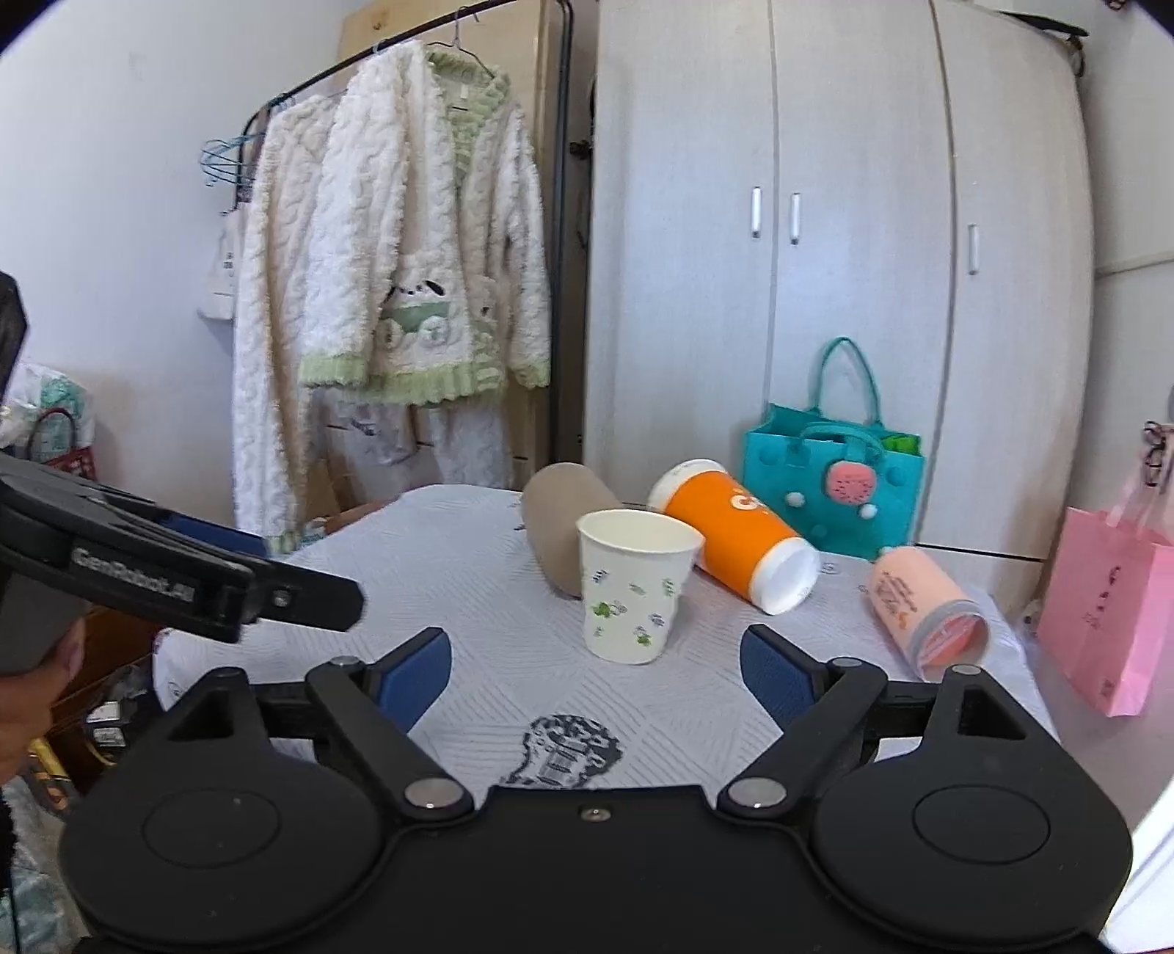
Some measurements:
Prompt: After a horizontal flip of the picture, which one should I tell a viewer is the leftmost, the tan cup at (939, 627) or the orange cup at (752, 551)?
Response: the tan cup

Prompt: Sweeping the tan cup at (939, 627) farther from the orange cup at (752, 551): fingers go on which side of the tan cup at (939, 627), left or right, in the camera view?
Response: left

